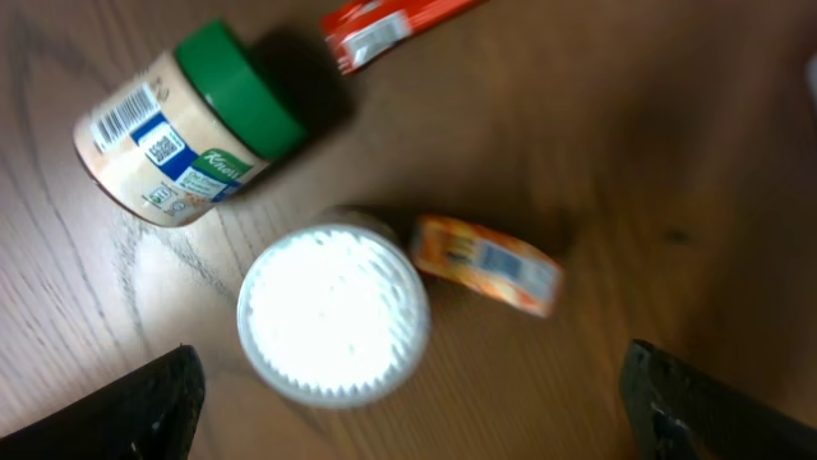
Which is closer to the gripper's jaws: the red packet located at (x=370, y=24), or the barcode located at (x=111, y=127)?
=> The barcode.
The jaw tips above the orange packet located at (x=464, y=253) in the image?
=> No.
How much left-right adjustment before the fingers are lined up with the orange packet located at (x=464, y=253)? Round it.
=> Right by 3 cm.
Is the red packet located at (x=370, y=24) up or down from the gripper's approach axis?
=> Up.
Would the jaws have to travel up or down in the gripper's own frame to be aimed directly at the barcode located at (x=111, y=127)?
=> Up.
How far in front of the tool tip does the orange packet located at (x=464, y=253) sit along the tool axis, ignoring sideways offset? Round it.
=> 11 cm.
